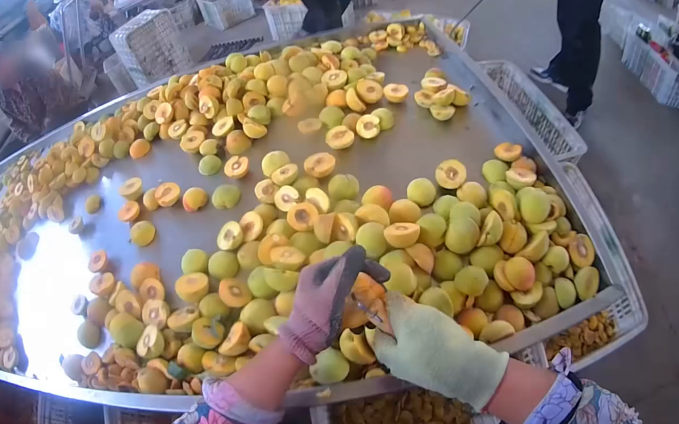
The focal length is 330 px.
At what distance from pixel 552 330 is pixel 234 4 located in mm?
2910

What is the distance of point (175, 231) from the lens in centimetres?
67.9

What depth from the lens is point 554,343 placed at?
0.646m

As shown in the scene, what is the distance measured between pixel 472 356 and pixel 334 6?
1.511m

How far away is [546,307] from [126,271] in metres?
0.830

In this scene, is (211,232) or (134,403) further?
(211,232)

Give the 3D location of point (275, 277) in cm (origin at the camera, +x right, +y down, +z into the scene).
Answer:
(-9.7, 10.3, 50.1)

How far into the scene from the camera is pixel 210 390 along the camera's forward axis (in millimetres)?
299

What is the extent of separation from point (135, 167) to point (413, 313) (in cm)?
87.7

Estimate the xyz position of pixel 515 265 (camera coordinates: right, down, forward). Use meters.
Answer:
(0.283, 0.086, 0.469)

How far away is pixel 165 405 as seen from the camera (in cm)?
40.5

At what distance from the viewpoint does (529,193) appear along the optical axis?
1.763 ft

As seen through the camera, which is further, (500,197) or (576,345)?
(576,345)

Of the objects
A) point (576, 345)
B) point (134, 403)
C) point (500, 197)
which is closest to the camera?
point (134, 403)

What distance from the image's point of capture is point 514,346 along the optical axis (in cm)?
40.5

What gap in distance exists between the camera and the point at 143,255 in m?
0.637

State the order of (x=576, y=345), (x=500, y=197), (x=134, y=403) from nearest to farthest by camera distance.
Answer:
(x=134, y=403)
(x=500, y=197)
(x=576, y=345)

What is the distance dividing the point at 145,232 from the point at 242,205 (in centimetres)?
23.1

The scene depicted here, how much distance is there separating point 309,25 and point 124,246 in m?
1.344

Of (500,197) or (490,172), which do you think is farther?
(490,172)

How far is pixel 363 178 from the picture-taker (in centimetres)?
74.1

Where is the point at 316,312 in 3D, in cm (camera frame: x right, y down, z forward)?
(-2.1, 9.9, 31.6)

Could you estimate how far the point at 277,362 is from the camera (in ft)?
1.033
